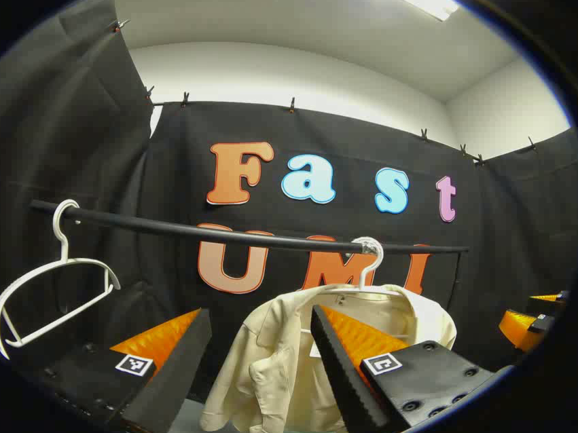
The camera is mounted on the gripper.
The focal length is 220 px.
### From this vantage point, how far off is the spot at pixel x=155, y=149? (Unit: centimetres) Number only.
82.5

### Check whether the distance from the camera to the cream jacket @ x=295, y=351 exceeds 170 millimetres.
Yes.

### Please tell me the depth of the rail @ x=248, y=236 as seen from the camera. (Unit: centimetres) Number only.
25.6

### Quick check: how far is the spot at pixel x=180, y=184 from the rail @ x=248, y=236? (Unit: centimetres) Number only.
74.6

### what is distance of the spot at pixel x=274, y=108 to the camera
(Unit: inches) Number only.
37.7

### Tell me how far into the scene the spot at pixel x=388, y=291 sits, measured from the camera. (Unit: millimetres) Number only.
303

